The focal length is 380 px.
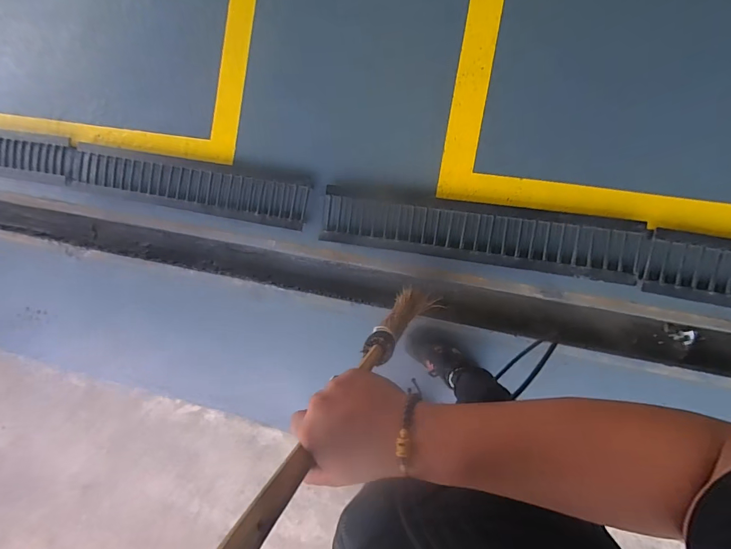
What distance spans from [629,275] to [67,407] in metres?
2.123

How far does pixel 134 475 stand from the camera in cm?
153.8

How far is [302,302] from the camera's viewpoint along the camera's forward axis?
134.9cm

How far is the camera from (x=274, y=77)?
1330mm

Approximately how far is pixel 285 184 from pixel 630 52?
1266 mm

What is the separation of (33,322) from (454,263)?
5.623 feet

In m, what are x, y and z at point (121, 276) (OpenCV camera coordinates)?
(-0.986, 0.007, 1.524)

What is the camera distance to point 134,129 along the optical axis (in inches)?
56.85

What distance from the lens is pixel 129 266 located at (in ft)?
4.938

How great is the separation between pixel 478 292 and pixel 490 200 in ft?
0.980

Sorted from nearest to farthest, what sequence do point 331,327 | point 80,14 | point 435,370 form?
1. point 435,370
2. point 331,327
3. point 80,14

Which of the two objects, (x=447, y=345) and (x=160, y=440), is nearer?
(x=447, y=345)

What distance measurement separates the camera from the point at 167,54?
1418mm

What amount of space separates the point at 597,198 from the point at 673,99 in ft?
1.793

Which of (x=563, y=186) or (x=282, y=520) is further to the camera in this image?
(x=282, y=520)

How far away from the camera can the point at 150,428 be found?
1501mm

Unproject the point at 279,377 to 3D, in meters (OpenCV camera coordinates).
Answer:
(-0.314, 0.376, 1.385)

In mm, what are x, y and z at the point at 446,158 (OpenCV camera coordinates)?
(265, -380, 1237)

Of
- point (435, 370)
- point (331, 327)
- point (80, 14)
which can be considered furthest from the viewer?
point (80, 14)

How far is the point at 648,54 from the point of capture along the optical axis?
1.256m

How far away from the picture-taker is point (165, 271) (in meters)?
1.451

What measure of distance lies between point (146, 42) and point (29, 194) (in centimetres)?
77.8

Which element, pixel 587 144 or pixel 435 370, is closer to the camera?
pixel 435 370
